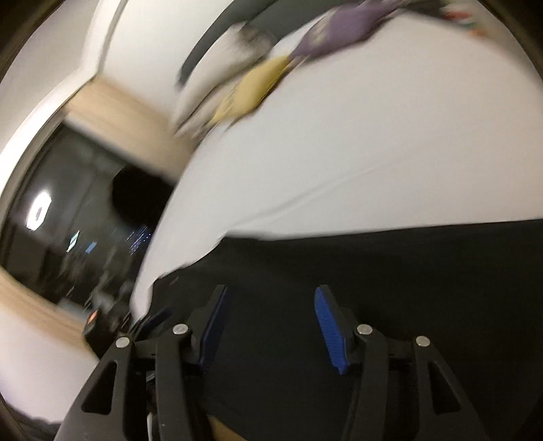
- Can you tell how far the spot at x=130, y=273 is from the camera (m)?
= 2.40
- Can you tell how far the spot at x=122, y=262 is from the camera (m)?
= 2.34
- Can you tell how far the spot at x=209, y=106 is from the camera (m)?
= 1.45
- Can you tell how far the spot at x=263, y=174 is from the camera (m)?
= 0.43
- Can you tell how far the spot at x=311, y=190 is from the camera (m)?
= 0.30
- Can you tell how far the spot at x=150, y=75 is from the camera (m)?
= 1.82
- The spot at x=384, y=346 — depth (m)?
= 0.06
